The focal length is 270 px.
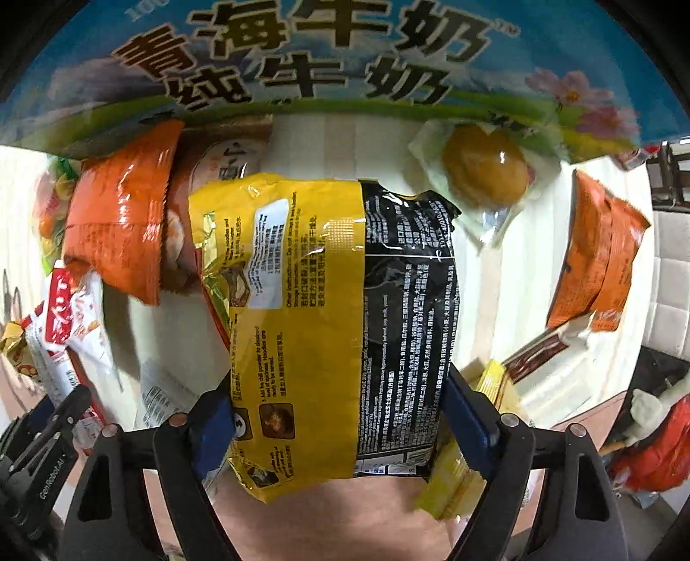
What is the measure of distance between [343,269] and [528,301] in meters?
0.122

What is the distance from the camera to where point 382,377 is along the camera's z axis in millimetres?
88

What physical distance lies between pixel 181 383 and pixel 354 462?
0.374 ft

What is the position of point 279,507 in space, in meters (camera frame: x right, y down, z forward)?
(-0.055, 0.170, 0.151)

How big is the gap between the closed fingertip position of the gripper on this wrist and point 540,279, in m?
0.123

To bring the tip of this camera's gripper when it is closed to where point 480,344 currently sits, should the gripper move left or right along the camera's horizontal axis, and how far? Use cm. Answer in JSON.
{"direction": "right", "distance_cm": 7.4}

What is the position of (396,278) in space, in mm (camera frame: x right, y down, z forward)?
(15, -4, 84)

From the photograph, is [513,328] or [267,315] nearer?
[267,315]

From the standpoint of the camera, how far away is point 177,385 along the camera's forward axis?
0.133m

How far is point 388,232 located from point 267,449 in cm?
9.4

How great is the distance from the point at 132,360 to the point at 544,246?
0.274 metres

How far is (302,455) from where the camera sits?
0.091 meters

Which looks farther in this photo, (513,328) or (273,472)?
(513,328)

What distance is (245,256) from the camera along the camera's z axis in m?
0.083

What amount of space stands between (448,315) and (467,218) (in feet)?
0.208

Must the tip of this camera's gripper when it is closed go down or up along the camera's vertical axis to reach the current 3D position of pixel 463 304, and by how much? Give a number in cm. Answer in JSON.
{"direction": "up", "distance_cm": 2.9}

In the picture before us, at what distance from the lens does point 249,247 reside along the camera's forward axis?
8.3cm

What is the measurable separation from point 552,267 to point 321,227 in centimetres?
14.5

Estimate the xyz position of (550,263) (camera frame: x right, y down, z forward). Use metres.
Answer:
(0.125, -0.017, 0.130)

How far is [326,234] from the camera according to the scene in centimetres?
8.1

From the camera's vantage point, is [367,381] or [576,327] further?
[576,327]

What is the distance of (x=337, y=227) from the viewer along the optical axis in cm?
8.1

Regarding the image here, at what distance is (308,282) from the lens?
0.083m

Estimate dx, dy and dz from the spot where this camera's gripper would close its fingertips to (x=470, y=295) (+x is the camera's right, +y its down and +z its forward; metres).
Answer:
(0.063, -0.034, 0.002)

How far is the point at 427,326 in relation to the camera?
0.088 meters
